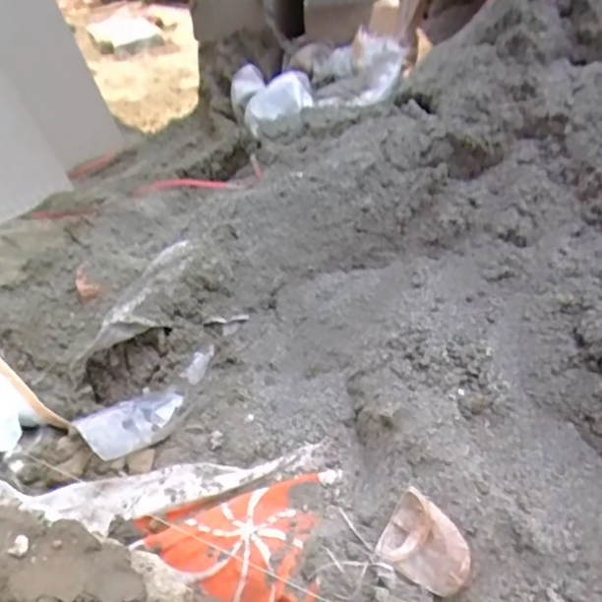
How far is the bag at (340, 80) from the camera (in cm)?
122.2
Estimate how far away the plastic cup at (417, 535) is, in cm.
59.5
